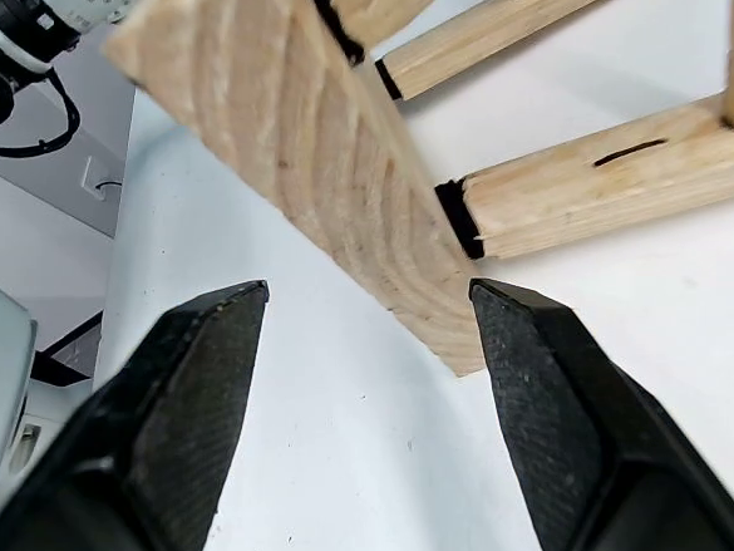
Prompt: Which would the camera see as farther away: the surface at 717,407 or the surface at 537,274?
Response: That's the surface at 537,274.

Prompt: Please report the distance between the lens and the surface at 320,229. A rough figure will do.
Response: Somewhere near 92 millimeters.

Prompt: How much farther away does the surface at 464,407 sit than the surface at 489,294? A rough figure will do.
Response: My estimate is 55 millimeters.

